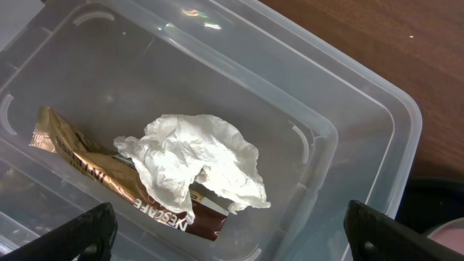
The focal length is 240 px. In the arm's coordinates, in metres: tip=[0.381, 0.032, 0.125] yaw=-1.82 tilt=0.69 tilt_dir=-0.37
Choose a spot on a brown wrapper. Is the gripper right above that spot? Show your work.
Brown wrapper: at (110, 169)
Going straight down, the gripper lands at: (218, 199)
Offset right in the image: about -0.089 m
Offset up in the image: about 0.024 m
Image right, in the arm's axes = (cos(yaw), sin(yaw)) = (cos(-1.82), sin(-1.82)) = (-0.247, -0.969)
Image up, in the arm's axes = (-sin(yaw), cos(yaw)) = (0.969, -0.247)
Move = offset right * image right + offset up * image up = -0.089 * (-0.247, -0.969) + 0.024 * (0.969, -0.247) = (0.045, 0.080) m
New position = tip + move = (0.381, 0.032) + (0.045, 0.080) = (0.426, 0.112) m
Distance to move = sqrt(0.045^2 + 0.080^2) = 0.092 m
Lined up (within 0.02 m)? 0.092 >= 0.02, so no
